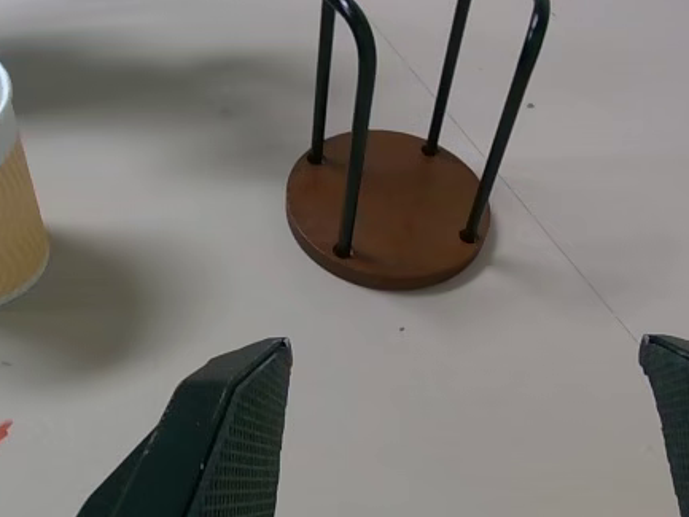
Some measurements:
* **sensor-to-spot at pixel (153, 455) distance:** 7cm
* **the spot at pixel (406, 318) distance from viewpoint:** 29cm
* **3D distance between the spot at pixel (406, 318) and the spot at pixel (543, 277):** 8cm
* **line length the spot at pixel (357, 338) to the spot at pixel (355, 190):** 6cm
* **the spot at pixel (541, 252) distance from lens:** 32cm
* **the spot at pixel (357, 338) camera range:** 28cm
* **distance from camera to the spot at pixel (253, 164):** 33cm
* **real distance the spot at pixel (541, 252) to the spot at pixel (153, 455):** 28cm
